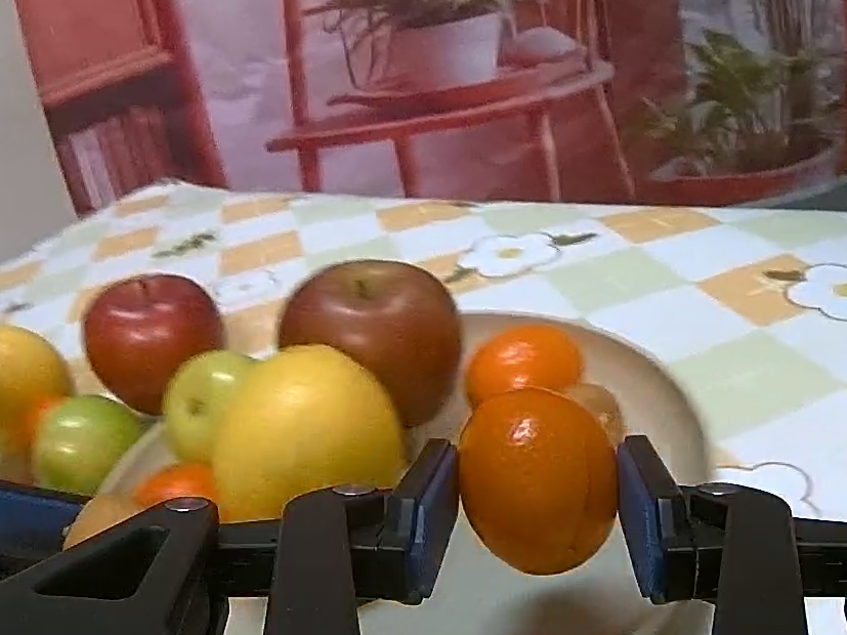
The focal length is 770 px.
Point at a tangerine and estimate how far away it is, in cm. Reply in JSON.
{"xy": [535, 458], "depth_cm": 14.1}
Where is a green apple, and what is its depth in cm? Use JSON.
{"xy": [205, 384], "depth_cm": 23.7}
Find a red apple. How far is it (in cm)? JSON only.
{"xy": [142, 325], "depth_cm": 28.1}
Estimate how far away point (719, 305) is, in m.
0.328
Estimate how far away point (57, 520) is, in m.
0.160
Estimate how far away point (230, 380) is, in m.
0.236
